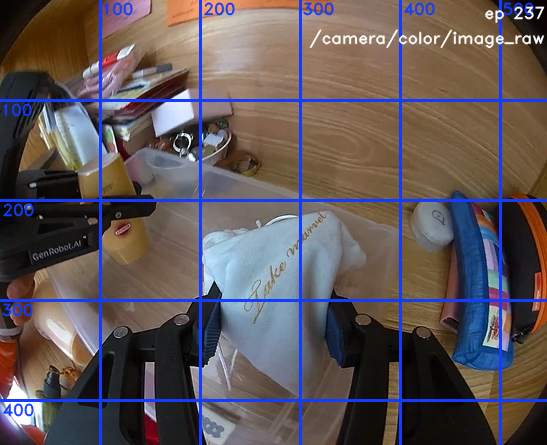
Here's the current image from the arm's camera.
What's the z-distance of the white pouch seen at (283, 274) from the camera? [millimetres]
About 90 mm

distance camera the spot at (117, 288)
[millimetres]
About 167 mm

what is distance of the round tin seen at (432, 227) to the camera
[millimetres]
About 187 mm

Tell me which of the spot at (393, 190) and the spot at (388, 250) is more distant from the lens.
The spot at (393, 190)

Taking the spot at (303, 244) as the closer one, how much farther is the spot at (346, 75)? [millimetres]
About 64 mm

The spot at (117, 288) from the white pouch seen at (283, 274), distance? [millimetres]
About 183 mm

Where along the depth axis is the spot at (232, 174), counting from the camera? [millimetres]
About 155 mm

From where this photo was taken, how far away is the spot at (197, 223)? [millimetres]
About 218 mm

